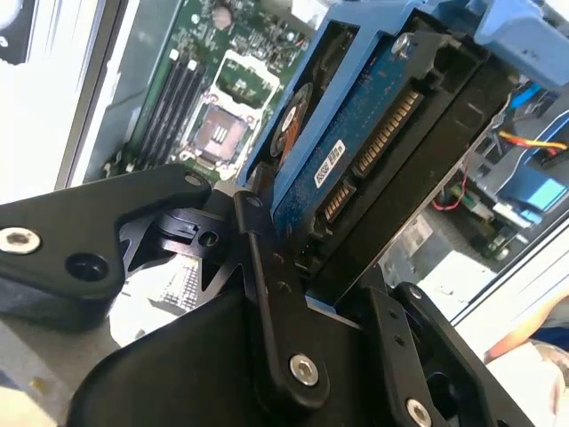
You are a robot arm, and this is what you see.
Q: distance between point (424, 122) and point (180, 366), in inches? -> 2.9 inches.
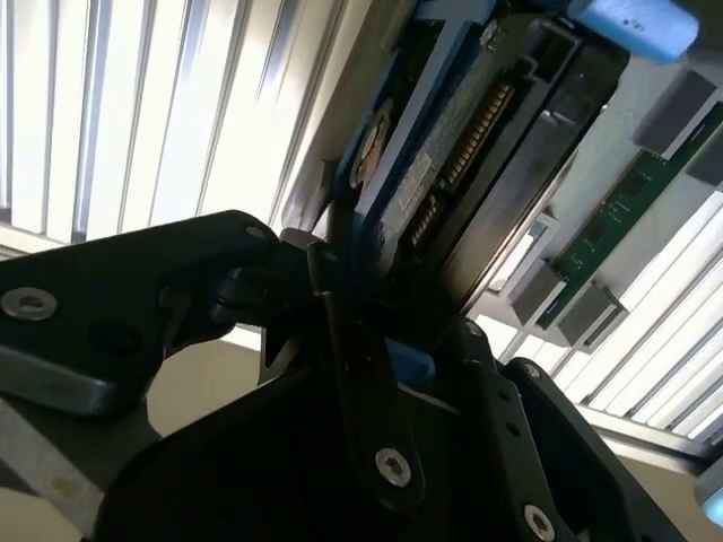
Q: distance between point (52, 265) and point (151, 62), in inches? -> 7.0 inches.
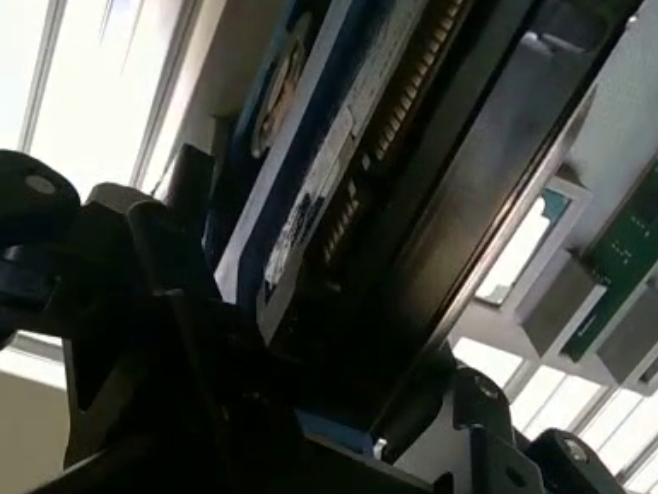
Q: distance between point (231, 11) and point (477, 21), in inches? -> 6.0 inches.
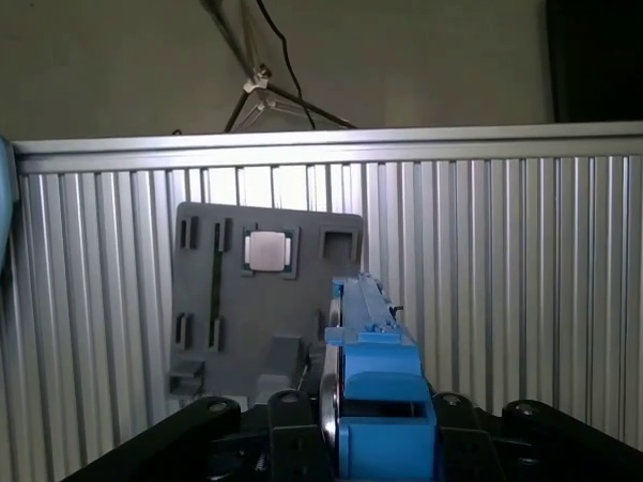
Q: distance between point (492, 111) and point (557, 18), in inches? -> 11.7 inches.
